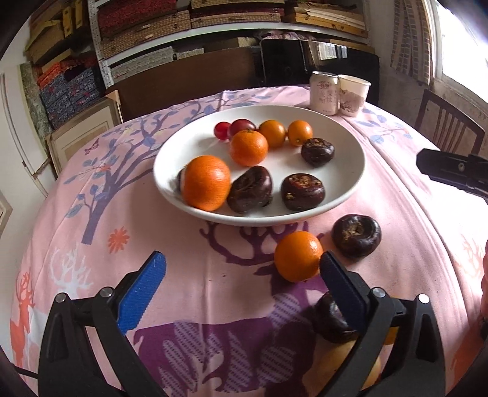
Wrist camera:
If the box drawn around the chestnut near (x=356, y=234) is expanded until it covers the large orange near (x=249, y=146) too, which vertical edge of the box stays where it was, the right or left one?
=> Right.
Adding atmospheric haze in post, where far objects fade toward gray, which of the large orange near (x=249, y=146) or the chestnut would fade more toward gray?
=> The large orange.
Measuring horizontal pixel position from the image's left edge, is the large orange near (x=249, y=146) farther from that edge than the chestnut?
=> No.
